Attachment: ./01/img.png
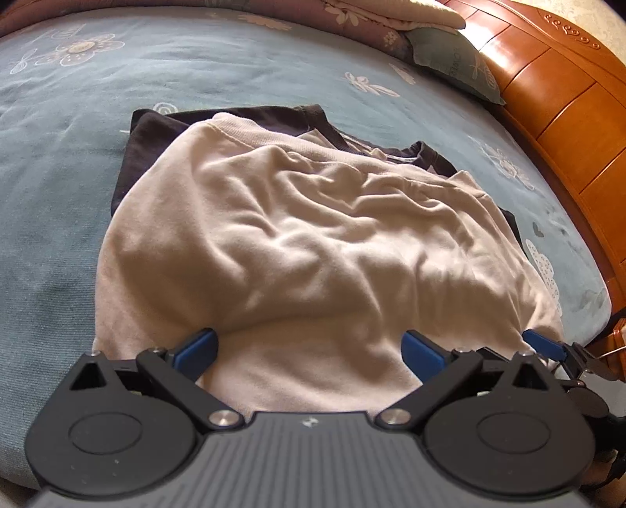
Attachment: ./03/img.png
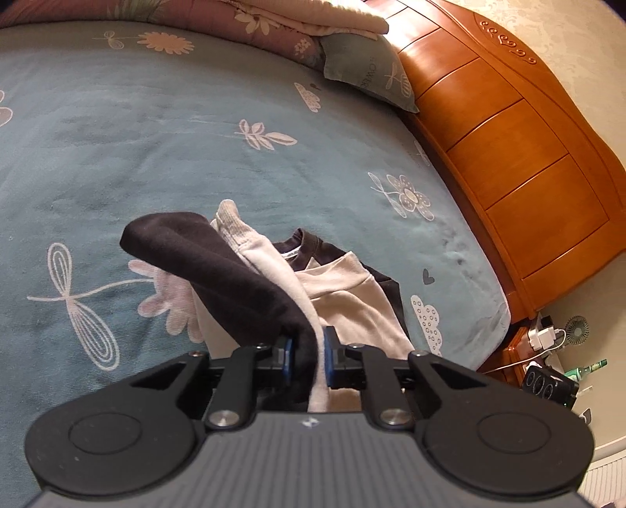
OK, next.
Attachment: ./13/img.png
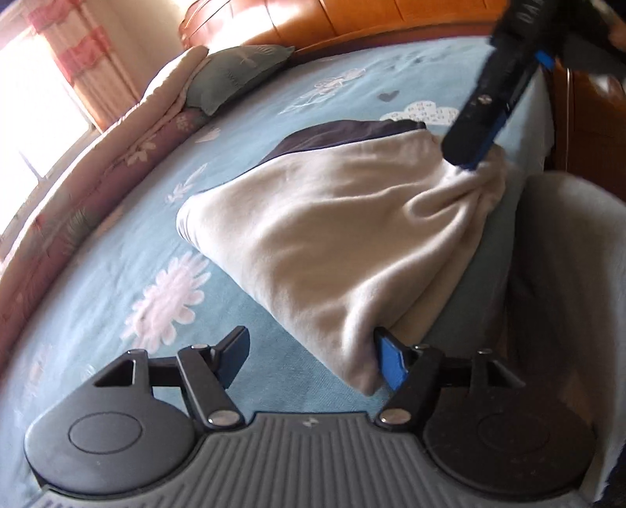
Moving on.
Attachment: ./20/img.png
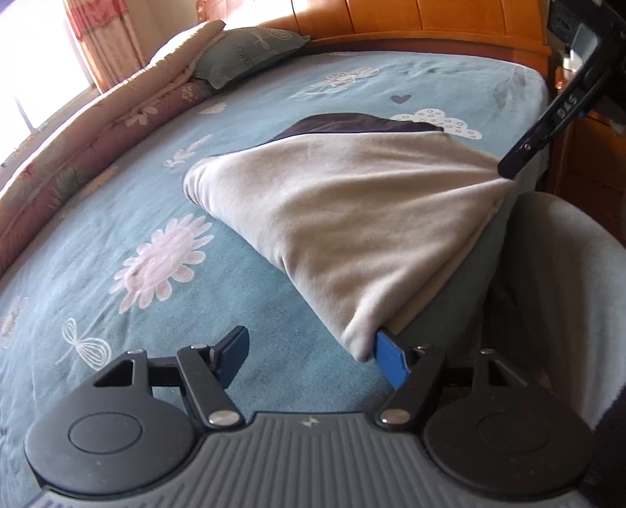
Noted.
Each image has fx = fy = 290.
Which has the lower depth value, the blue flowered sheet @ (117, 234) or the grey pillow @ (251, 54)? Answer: The blue flowered sheet
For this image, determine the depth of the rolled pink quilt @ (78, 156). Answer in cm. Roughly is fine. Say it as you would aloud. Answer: Sixty-eight centimetres
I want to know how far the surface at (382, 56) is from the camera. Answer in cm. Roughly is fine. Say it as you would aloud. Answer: Sixty-nine centimetres
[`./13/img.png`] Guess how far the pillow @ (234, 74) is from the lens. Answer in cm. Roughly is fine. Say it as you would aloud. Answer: Eighty-four centimetres
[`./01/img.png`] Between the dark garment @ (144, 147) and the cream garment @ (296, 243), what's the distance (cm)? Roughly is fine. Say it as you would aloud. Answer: Fourteen centimetres
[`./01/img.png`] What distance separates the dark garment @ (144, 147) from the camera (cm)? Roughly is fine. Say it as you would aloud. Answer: Eighteen centimetres
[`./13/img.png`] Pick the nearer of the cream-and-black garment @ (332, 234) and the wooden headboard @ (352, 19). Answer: The cream-and-black garment
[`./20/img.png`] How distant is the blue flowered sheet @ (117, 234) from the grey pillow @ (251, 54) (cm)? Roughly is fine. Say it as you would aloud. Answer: Eighty-one centimetres
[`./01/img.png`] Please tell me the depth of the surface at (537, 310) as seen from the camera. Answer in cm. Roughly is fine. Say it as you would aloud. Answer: Twenty-six centimetres
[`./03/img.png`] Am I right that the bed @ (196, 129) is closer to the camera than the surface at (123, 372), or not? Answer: Nope
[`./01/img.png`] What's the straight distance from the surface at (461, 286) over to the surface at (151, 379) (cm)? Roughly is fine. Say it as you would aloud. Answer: Twenty-two centimetres
